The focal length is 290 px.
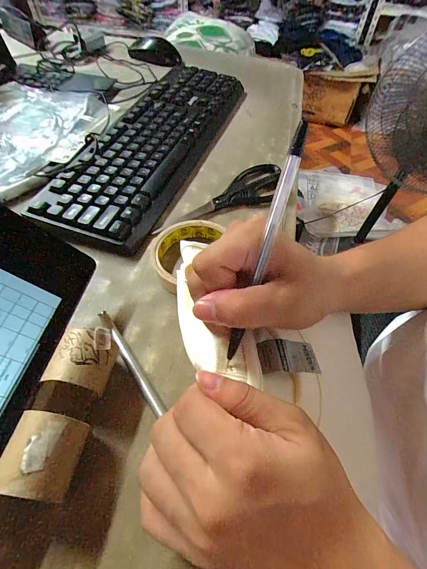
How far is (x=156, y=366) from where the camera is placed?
241mm

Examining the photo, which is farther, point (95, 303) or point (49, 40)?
point (49, 40)

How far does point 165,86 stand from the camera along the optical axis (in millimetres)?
494

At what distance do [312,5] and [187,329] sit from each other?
2791 mm

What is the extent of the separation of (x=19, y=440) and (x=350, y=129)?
8.490 ft

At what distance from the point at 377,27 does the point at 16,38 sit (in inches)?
96.52

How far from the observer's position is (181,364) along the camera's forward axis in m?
0.245

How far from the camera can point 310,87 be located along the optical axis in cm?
193.6

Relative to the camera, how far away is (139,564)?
170 mm

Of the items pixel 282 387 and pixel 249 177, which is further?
pixel 249 177

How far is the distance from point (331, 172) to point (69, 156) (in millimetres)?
1782

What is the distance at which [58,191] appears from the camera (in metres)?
0.335

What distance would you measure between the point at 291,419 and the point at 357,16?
2856mm

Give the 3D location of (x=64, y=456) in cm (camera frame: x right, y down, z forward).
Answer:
(-8.8, 10.2, 17.1)

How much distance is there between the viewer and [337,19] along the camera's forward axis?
77.02 inches

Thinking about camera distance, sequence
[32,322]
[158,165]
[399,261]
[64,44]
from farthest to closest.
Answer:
1. [64,44]
2. [158,165]
3. [399,261]
4. [32,322]

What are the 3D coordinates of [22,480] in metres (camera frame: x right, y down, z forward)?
(-0.103, 0.106, 0.157)

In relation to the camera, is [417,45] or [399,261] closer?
[399,261]

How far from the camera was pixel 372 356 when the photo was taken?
328 mm

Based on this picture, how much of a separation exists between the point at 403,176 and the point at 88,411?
115.0 cm

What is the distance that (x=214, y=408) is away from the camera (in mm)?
148

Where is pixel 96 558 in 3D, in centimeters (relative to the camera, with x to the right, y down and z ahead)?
(-6.9, 16.2, 17.1)

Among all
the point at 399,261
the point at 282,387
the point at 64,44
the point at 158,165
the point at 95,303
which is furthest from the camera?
the point at 64,44
